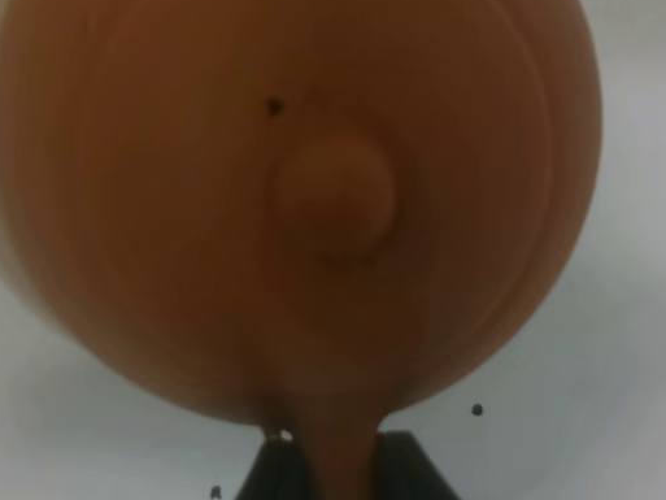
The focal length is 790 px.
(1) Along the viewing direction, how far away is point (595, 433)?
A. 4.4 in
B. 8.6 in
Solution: B
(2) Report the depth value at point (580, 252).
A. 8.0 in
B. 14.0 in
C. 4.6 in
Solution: A
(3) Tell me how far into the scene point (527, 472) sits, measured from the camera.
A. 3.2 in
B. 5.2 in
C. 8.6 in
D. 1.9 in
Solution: C
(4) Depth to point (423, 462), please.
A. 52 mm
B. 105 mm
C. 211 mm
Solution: B
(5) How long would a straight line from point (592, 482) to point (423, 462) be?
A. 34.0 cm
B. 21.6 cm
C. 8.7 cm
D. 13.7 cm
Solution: D
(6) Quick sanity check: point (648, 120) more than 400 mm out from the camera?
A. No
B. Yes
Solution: A
